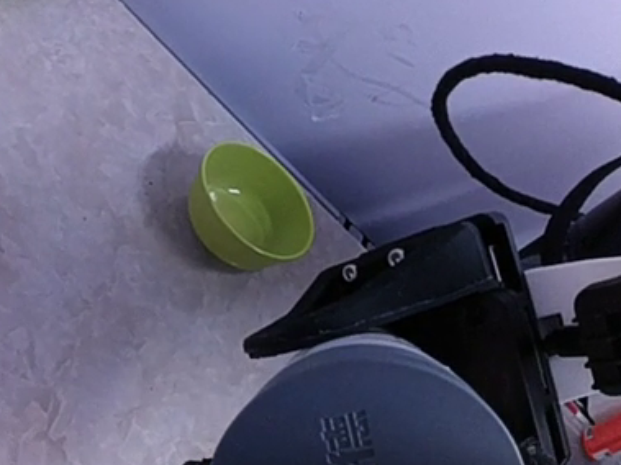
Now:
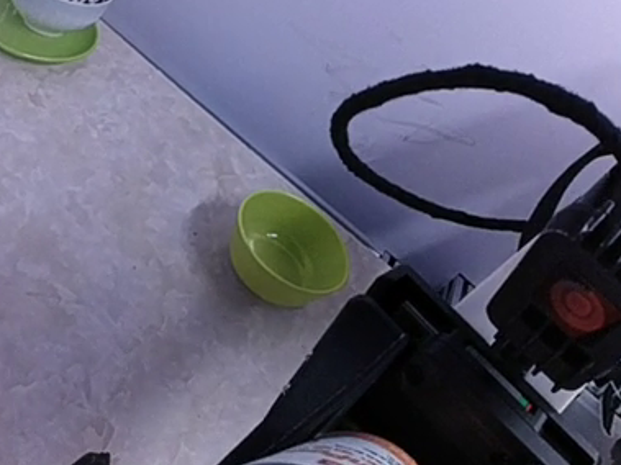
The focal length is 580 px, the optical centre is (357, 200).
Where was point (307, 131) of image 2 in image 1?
[272, 81]
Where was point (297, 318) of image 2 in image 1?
[253, 282]
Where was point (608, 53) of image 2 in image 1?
[596, 35]
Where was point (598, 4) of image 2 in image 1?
out of view
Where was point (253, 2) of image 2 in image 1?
out of view
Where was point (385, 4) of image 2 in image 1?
out of view
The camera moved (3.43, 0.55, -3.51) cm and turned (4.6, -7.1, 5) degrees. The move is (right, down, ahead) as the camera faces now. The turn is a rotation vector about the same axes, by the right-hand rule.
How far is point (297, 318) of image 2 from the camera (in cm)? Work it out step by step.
In image 1: (253, 282)
Lens distortion: small
With the camera's turn undone = (253, 282) rotated by (-4.6, 7.1, -5) degrees = (334, 334)
Disparity in x = 334 - 297 = 37 px
Pixels from centre = 334 - 357 = -23 px
Depth = (focal length · move right - pixels from centre · move ahead) / disparity = (580 · 3.43 - (-23) · (-3.51)) / 37 = (1989.4 - 80.73) / 37 = 1908.67 / 37 = 51.6 cm
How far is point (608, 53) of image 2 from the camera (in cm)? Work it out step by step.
In image 1: (596, 35)
Lens distortion: too large to triangulate
Depth ≈ 57.4 cm
